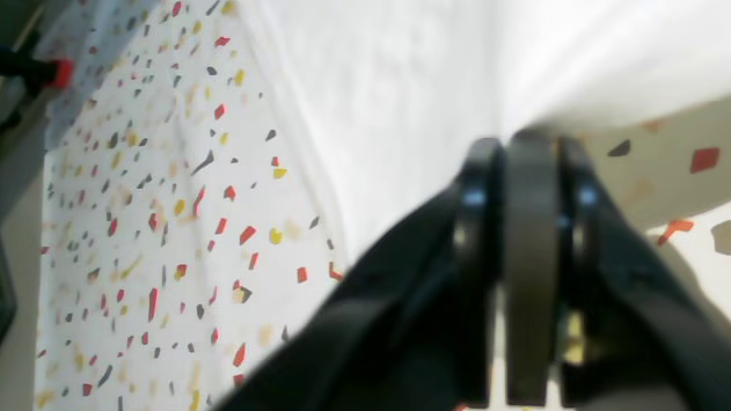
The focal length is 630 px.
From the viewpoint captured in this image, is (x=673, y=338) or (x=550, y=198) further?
(x=550, y=198)

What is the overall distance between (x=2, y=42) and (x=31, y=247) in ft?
1.321

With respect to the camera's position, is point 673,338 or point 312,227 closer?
point 673,338

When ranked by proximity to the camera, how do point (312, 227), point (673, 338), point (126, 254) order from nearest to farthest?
1. point (673, 338)
2. point (312, 227)
3. point (126, 254)

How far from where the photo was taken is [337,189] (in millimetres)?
297

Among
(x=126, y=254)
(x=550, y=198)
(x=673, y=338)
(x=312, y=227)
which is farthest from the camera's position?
(x=126, y=254)

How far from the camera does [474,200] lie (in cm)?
9.7

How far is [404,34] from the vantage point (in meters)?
0.289

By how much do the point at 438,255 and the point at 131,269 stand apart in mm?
406

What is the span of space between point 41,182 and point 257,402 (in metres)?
0.670

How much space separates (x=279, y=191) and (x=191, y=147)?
117 mm

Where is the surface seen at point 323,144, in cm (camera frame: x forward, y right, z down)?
(32.1, -1.8, -3.0)

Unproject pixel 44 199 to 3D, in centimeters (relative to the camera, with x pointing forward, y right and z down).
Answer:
(65.0, -27.7, -0.4)

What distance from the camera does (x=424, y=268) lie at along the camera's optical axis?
0.089 m

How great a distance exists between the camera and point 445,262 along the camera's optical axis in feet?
0.301

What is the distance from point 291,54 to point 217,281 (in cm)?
13.2

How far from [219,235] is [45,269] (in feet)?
0.896

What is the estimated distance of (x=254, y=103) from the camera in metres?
0.397

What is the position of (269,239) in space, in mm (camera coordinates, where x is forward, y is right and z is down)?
(345, -46, 18)

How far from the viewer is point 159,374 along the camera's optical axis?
0.396 m

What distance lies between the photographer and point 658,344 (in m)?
0.067

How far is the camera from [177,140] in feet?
1.510
